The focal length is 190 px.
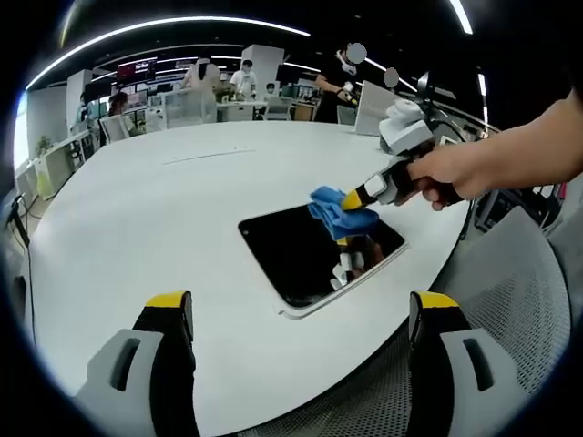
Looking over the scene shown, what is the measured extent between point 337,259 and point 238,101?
3311 millimetres

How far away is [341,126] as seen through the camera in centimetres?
129.9

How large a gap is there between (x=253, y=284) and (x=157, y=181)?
15.38 inches

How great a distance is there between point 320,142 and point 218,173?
505mm

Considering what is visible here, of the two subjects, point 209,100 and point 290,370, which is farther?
point 209,100

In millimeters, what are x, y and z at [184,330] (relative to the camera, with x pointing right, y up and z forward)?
(-55, -52, 69)

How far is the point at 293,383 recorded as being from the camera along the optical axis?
0.421ft

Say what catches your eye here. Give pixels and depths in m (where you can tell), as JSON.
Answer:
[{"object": "dark rectangular mirror", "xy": [310, 255]}, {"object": "white table", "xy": [137, 218], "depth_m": 0.267}]

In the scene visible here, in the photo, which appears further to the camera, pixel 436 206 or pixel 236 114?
pixel 236 114

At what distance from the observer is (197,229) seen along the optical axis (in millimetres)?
270

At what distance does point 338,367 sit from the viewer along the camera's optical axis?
0.14 meters

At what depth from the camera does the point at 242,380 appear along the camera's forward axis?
0.408 ft

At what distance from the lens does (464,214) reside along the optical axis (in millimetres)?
452

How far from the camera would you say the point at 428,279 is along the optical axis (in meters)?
0.24

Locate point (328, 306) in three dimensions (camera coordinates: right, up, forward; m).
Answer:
(0.033, -0.094, 0.201)

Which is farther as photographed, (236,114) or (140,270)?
(236,114)

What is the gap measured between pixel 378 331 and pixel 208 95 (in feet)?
7.59

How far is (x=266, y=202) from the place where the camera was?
0.35m
